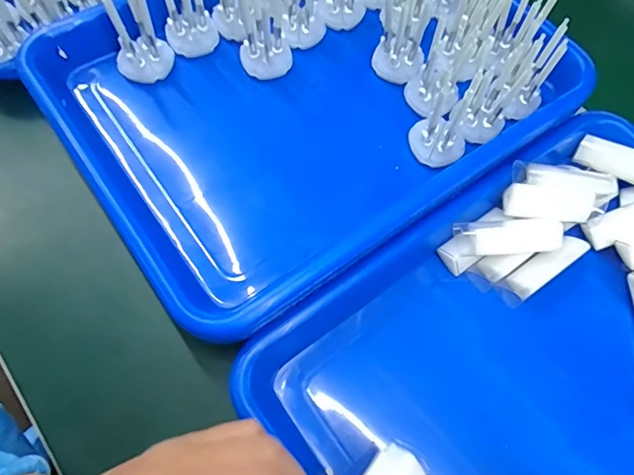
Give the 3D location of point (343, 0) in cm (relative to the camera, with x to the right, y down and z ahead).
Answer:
(2.1, -18.1, 35.8)

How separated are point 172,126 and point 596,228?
0.30 m

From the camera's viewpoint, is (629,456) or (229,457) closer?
(229,457)

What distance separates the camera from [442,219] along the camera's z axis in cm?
29.8

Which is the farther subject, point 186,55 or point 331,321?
point 186,55

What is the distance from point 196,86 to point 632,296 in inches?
12.90

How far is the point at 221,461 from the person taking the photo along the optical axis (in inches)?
6.55

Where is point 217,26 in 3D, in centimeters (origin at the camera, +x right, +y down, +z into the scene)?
(-7.3, -15.5, 34.9)

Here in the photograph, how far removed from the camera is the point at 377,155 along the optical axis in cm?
32.1

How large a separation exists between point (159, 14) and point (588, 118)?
318 millimetres

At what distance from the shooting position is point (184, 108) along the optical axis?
33.4 cm

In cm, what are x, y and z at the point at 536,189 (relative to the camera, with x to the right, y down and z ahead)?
(14.1, -3.1, 29.1)

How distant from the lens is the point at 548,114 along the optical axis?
1.016 ft

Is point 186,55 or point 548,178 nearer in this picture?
point 548,178

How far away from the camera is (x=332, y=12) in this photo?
357 millimetres

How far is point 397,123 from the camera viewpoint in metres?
0.33

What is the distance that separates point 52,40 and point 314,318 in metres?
0.26

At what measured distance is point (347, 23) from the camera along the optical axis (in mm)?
361

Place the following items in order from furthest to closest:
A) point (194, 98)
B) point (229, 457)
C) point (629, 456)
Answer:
1. point (194, 98)
2. point (629, 456)
3. point (229, 457)

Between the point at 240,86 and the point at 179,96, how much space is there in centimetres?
4.3

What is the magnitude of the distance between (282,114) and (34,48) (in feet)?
0.54

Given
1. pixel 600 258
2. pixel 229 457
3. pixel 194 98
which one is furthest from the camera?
pixel 194 98

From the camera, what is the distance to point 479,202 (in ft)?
1.00
